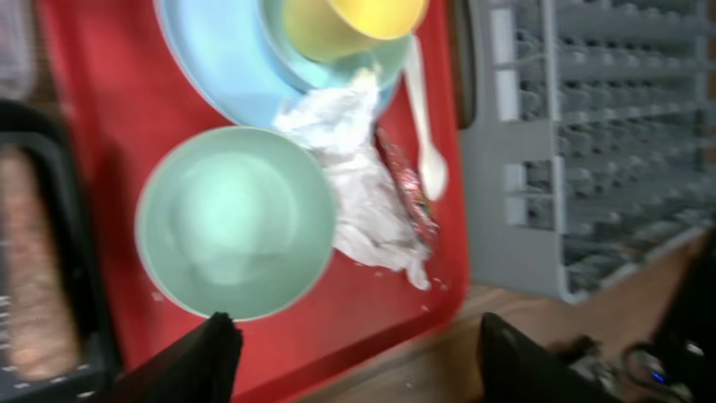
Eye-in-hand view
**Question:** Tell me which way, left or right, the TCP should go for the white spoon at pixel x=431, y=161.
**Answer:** I'd say right.

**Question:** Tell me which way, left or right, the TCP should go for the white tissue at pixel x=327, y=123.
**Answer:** I'd say left.

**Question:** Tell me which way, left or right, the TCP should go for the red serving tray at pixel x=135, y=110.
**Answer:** I'd say left.

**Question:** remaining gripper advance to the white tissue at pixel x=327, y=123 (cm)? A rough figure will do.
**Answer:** About 18 centimetres, forward only.

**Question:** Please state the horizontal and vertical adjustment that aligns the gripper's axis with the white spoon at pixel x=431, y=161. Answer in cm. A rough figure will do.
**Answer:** It's 7 centimetres right and 4 centimetres down.

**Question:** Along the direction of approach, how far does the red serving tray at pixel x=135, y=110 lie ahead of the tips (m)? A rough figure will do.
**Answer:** Around 0.16 metres to go.

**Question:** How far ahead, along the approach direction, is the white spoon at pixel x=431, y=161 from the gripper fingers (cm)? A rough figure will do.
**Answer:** Around 26 centimetres forward.

